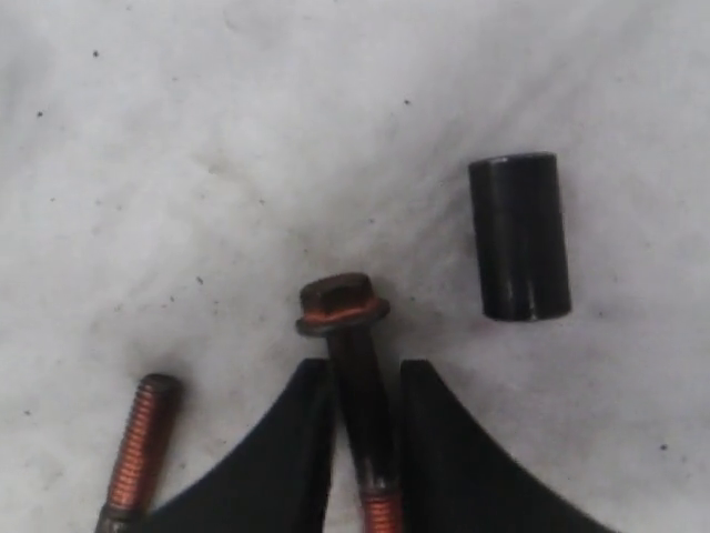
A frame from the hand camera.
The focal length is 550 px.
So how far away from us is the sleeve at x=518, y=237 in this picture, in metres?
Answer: Looks like 0.110 metres.
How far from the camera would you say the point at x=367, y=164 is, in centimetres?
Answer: The camera is 12.4 centimetres from the point at x=367, y=164.
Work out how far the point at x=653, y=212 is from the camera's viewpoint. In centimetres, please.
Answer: Roughly 12.4 centimetres from the viewpoint.
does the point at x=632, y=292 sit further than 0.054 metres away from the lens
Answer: Yep.
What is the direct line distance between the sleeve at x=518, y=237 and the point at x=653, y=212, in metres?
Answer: approx 0.037 metres
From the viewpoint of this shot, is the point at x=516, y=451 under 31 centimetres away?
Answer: Yep.
